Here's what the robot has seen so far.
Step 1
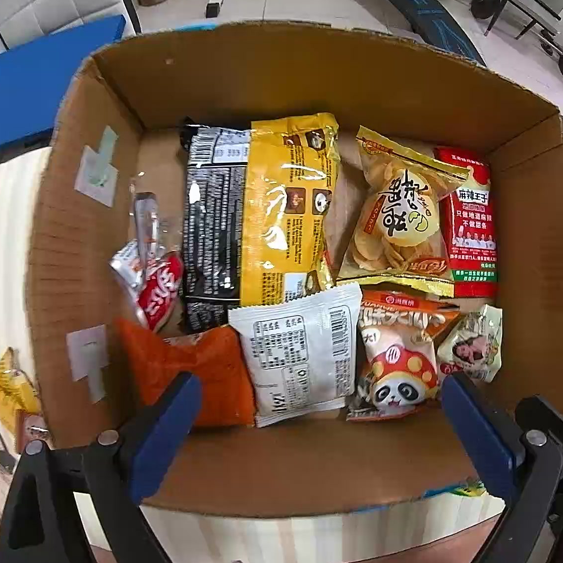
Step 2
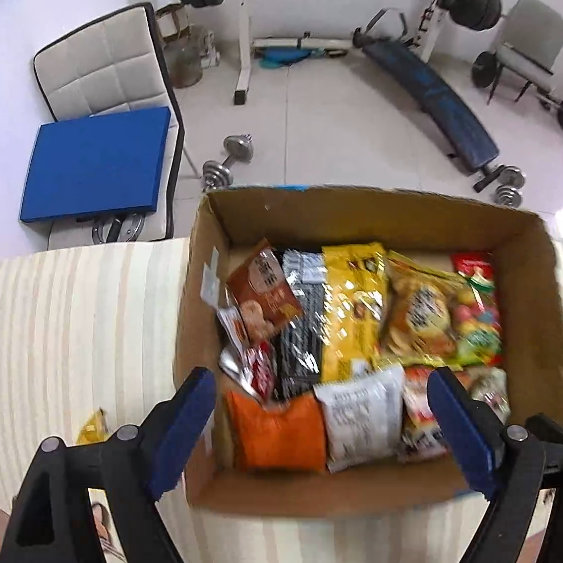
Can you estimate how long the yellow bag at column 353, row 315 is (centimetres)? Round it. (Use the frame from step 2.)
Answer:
13 cm
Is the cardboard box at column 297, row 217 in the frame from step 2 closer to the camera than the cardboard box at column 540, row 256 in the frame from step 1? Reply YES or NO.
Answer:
NO
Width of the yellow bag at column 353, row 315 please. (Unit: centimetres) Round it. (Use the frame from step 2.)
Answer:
6 cm
